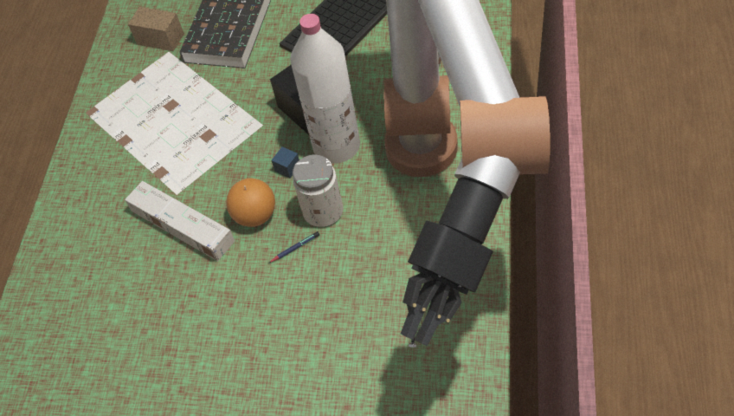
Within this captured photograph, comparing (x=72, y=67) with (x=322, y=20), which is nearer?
(x=322, y=20)

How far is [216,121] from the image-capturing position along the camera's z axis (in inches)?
65.32

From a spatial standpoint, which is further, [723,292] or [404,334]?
[723,292]

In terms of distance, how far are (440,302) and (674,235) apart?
1.221 m

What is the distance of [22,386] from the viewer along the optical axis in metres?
1.393

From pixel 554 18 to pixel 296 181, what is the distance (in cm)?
63.2

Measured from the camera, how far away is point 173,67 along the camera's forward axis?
5.745 feet

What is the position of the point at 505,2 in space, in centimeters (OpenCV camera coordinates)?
(28.0, -41.5, 175.5)

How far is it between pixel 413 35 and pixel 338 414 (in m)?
0.590

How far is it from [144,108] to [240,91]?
0.190 meters

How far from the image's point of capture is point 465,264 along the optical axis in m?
1.078

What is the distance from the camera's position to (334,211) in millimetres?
1473

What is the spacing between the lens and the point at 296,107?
5.159ft

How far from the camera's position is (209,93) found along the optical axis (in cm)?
170.2

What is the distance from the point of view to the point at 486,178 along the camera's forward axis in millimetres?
1070

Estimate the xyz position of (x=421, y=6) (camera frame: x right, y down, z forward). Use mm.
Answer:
(74, -271, 1170)

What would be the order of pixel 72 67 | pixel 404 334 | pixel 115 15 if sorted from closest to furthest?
pixel 404 334
pixel 115 15
pixel 72 67
